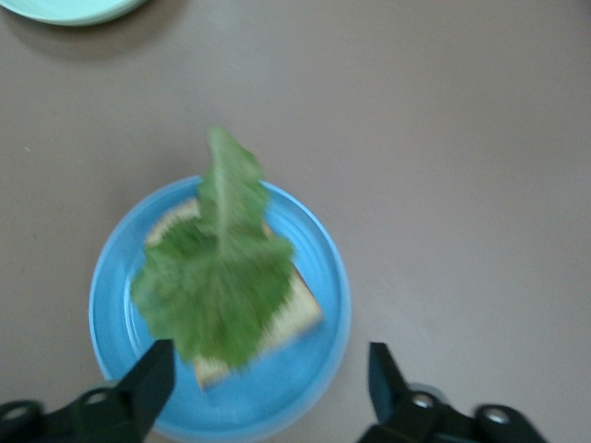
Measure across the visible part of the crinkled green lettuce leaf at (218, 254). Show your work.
Actual span ≈ 10.6 cm
Opposite edges: (169, 226), (289, 294)
Apparent span = √((289 − 169)² + (294 − 226)²) = 138 px
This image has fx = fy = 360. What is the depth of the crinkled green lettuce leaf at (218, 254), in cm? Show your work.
Depth = focal length × actual span ÷ apparent span = 360 × 10.6 ÷ 138 = 27.7 cm
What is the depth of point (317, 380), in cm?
26.2
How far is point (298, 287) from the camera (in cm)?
28.0
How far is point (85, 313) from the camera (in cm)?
29.8
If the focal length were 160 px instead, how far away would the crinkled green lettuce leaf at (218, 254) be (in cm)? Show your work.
Depth = focal length × actual span ÷ apparent span = 160 × 10.6 ÷ 138 = 12.3 cm
